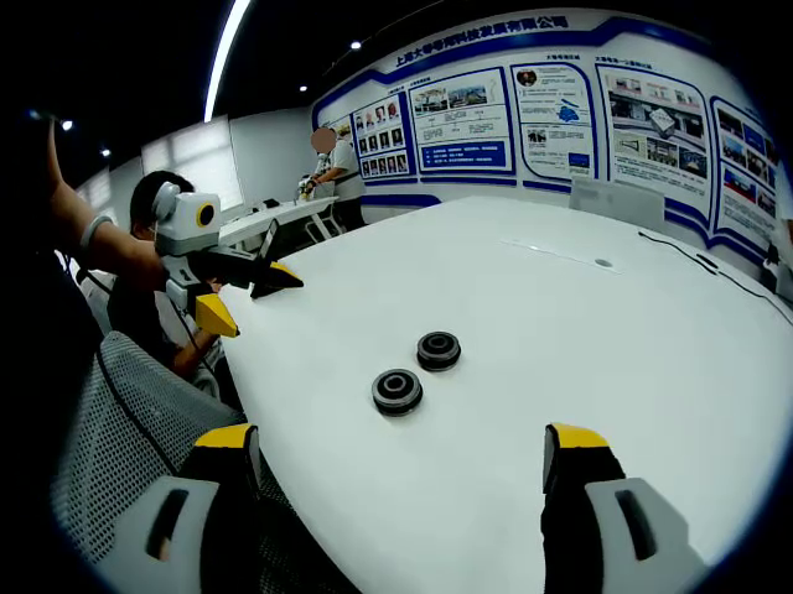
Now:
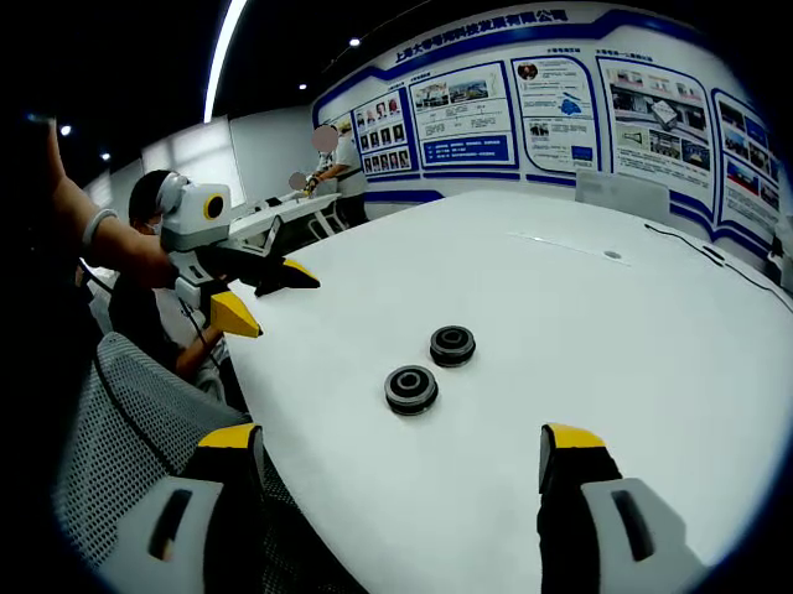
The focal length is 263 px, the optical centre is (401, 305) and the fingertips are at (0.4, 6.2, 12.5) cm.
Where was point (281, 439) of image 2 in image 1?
[271, 439]
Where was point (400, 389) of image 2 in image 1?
[387, 391]
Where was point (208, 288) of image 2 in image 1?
[194, 290]
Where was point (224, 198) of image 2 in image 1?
[215, 207]
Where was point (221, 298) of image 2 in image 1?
[205, 300]
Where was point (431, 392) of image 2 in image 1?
[416, 394]
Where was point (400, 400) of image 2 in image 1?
[386, 401]
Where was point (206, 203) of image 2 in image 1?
[198, 211]
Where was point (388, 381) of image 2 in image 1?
[375, 384]
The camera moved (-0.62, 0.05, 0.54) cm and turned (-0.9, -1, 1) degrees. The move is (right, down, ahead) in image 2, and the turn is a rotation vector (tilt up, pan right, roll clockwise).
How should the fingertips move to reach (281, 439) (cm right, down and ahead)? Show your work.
Same point in image 1: (271, 439)
Lens distortion: too large to triangulate
Depth ≈ 18.6 cm
Right of the camera ≈ -10.2 cm
Down from the camera ≈ 11.5 cm
Offset = (right, down, depth) − fingertips = (-10.2, 11.5, 18.6) − (0.4, 6.2, 12.5) = (-10.6, 5.3, 6.1) cm
Between the fingers? no
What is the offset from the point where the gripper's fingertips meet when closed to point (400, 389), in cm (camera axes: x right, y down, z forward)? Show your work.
Same point in image 1: (387, 391)
Lens distortion: small
With the camera's turn undone = (387, 391) rotated by (0.9, 1, -1) degrees = (393, 387)
Shift in x = 393 − 400 = -7 px, too small to triangulate
Depth ≈ 19.9 cm
Right of the camera ≈ 0.0 cm
Down from the camera ≈ 6.6 cm
Offset = (right, down, depth) − fingertips = (0.0, 6.6, 19.9) − (0.4, 6.2, 12.5) = (-0.4, 0.4, 7.4) cm
Between the fingers? no
